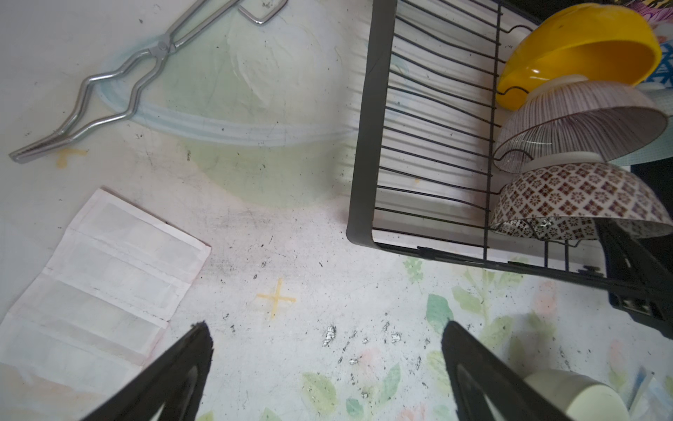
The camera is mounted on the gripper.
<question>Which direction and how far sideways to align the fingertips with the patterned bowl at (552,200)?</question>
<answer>7.1 inches to the right</answer>
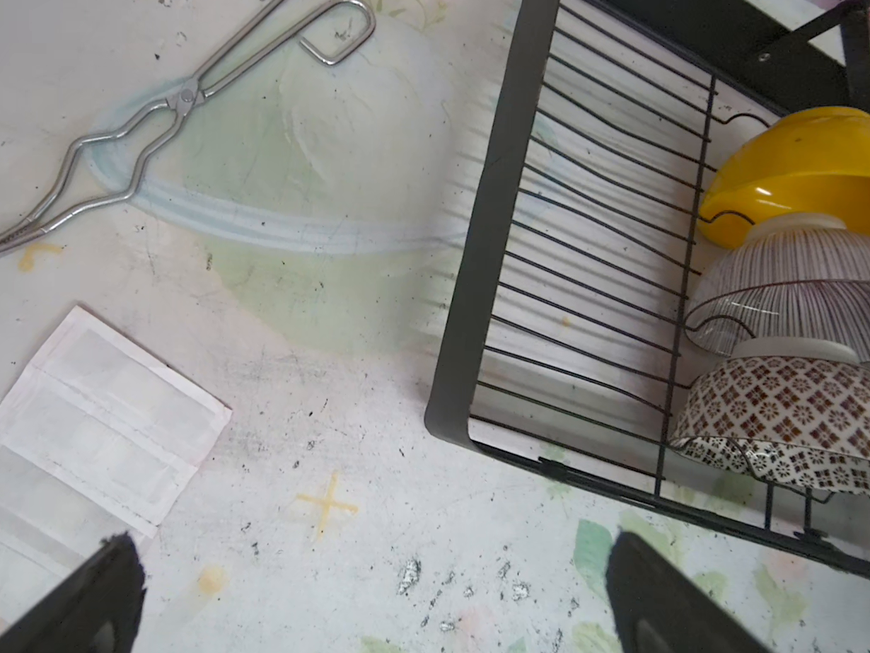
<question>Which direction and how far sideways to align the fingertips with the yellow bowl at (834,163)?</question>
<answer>8.8 inches to the right</answer>
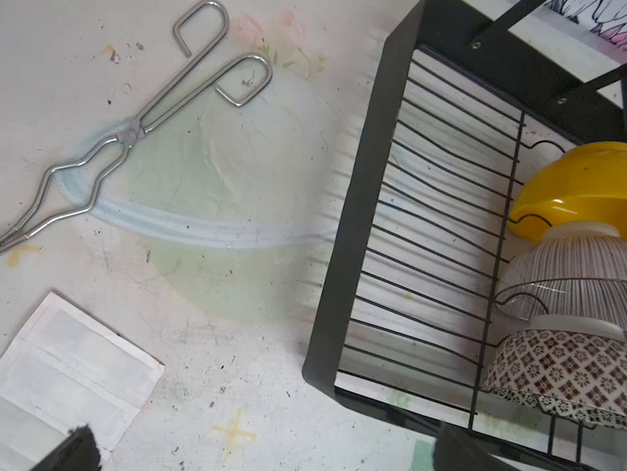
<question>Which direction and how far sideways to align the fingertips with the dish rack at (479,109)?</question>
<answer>8.2 inches to the right</answer>
